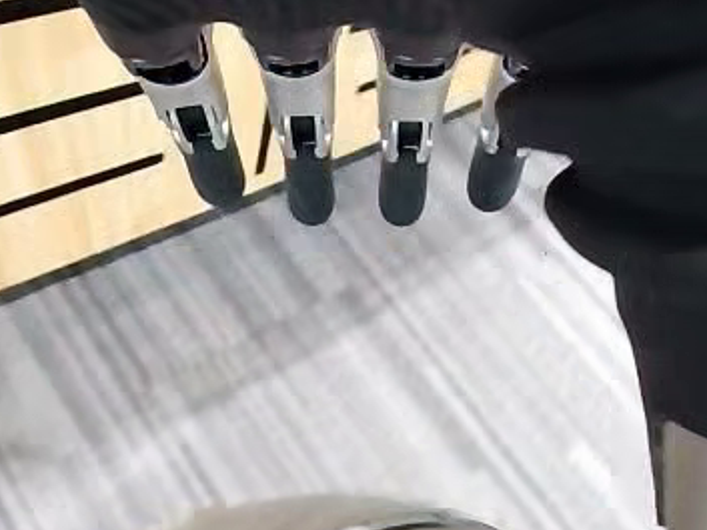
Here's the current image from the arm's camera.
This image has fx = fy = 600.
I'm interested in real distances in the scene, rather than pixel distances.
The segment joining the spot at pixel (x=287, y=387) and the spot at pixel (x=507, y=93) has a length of 64.3 cm.
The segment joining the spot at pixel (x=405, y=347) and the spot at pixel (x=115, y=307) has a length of 34.6 cm.
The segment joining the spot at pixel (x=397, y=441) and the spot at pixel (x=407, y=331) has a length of 15.1 cm.
